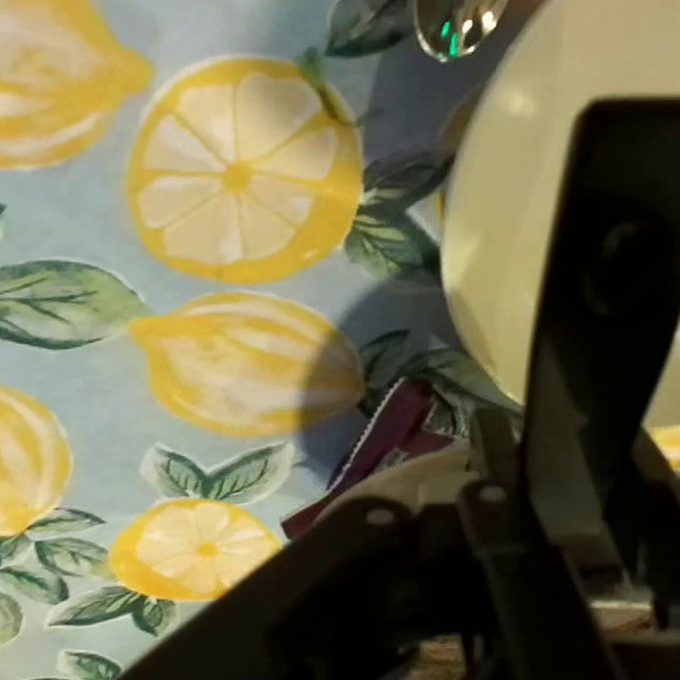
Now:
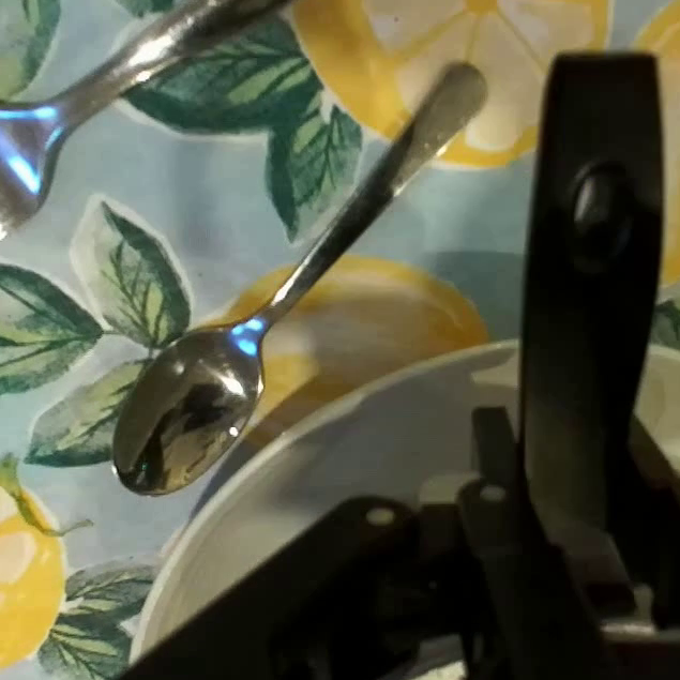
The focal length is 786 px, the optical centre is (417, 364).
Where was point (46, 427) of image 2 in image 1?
[340, 24]
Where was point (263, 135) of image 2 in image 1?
out of view
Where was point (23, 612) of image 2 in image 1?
[330, 211]
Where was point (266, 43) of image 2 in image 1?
out of view
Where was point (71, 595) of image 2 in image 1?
[367, 192]
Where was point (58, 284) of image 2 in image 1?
out of view
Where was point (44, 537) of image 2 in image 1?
[343, 137]
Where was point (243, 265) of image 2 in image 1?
out of view
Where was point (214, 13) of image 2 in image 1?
out of view
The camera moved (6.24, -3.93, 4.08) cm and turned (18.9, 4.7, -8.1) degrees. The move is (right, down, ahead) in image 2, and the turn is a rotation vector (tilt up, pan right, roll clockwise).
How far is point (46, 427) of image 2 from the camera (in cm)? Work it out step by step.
In image 1: (340, 24)
Lens distortion: small
With the camera's turn undone = (340, 24) rotated by (-18.9, -4.7, 8.1) degrees = (311, 289)
Disparity in x = 311 - 46 = 265 px
Pixels from centre = 311 - 417 = -106 px
Depth = (focal length * move right - pixels from centre * move ahead) / disparity = (786 * 6.24 - (-106) * 4.08) / 265 = (4904.64 - (-432.48)) / 265 = 5337.12 / 265 = 20.1 cm
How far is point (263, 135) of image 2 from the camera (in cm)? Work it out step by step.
In image 1: out of view, so can't triangulate
Estimated depth ~ 18.2 cm
